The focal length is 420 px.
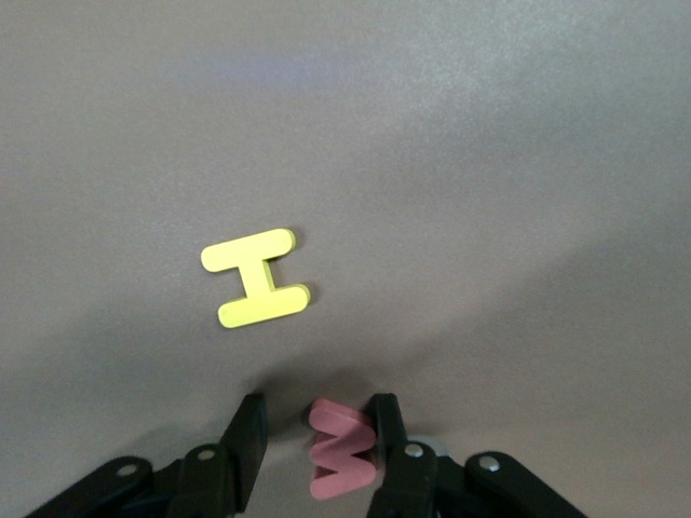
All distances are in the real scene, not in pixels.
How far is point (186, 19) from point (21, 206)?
8.9 cm

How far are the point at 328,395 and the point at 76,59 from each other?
0.15 meters

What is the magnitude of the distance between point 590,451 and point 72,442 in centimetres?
19.7

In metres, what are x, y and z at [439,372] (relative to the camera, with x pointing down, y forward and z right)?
(0.041, 0.153, 0.034)

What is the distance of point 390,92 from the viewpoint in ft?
0.46

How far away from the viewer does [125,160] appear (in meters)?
0.15

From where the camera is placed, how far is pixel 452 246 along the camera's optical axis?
147 millimetres

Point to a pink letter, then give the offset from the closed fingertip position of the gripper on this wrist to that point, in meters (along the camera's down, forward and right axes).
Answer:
(342, 454), offset (0.010, -0.013, 0.009)

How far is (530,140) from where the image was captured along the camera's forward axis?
142mm

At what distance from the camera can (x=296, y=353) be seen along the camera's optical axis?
0.15m

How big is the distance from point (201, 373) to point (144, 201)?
0.07 m

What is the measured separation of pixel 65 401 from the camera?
0.16 meters

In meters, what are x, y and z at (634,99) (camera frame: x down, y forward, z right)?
(-0.054, 0.139, 0.096)

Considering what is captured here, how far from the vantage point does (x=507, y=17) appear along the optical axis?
137mm

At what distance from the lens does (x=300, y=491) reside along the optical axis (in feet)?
0.53
